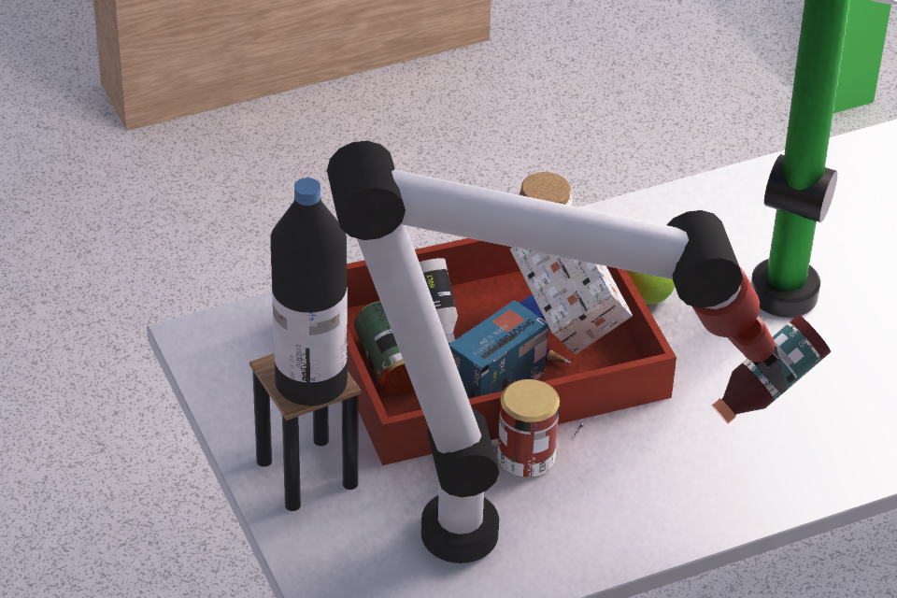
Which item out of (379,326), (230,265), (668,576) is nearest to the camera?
(668,576)

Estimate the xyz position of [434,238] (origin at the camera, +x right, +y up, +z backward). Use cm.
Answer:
(-2.6, 11.5, -467.9)

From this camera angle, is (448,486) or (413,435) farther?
(413,435)

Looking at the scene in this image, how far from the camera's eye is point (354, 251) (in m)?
4.647

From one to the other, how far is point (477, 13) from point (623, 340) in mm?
1877

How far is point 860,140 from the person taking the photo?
3640 millimetres

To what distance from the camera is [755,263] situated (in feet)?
11.275

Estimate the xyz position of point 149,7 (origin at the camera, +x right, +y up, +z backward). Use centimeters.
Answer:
(-57.1, 55.9, -471.2)

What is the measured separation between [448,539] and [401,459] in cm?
17.5

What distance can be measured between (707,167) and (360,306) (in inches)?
64.93

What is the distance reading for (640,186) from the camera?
4.805 meters

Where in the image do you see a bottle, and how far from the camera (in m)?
(794, 363), 2.927 m

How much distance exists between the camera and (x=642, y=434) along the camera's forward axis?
10.473ft

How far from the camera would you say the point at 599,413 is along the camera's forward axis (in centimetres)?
321.4

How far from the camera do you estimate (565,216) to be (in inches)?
104.22

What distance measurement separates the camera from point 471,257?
11.027ft

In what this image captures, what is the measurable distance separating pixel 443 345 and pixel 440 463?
0.184m

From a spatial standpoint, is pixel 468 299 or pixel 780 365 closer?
pixel 780 365
